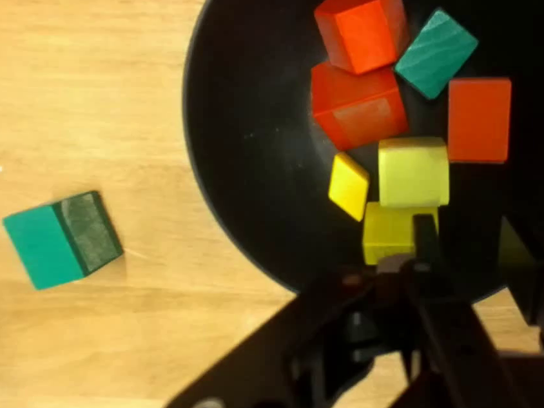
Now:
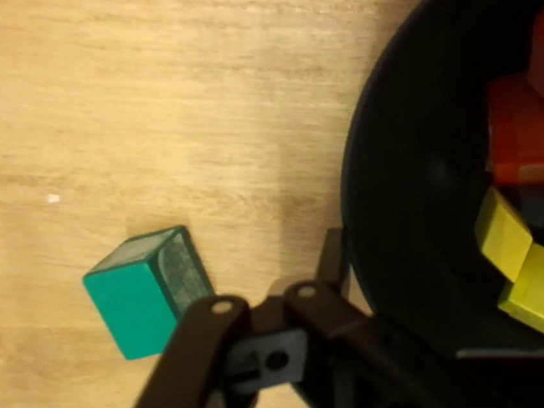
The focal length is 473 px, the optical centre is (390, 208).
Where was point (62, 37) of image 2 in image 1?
[4, 42]
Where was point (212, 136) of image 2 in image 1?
[116, 116]
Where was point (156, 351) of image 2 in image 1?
[62, 281]
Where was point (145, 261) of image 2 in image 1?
[49, 205]
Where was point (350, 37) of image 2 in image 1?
hidden
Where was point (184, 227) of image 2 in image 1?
[96, 192]
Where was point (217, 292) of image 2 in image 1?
[124, 247]
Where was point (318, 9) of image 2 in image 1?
[190, 17]
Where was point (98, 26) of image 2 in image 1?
[30, 34]
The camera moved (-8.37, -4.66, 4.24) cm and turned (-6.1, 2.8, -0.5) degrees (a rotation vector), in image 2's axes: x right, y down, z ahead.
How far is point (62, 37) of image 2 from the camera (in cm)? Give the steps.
In image 1: (4, 42)
Lens distortion: small
Without the rotation = (4, 42) rotated by (6.1, -2.8, 0.5) degrees = (-54, -30)
Shift in x = -54 - 62 = -116 px
Pixels from centre = -54 - 390 = -444 px
Depth = (focal length * move right - pixels from centre * move ahead) / shift = (473 * (-8.37) - (-444) * 4.24) / (-116) = (-3959.01 - (-1882.56)) / (-116) = -2076.45 / (-116) = 17.9 cm
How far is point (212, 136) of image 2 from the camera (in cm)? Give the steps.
In image 1: (116, 116)
Lens distortion: small
Without the rotation = (116, 116) rotated by (6.1, -2.8, 0.5) degrees = (77, 56)
Shift in x = 77 - 212 = -135 px
Pixels from centre = 77 - 390 = -313 px
Depth = (focal length * move right - pixels from centre * move ahead) / shift = (473 * (-8.37) - (-313) * 4.24) / (-135) = (-3959.01 - (-1327.12)) / (-135) = -2631.89 / (-135) = 19.5 cm
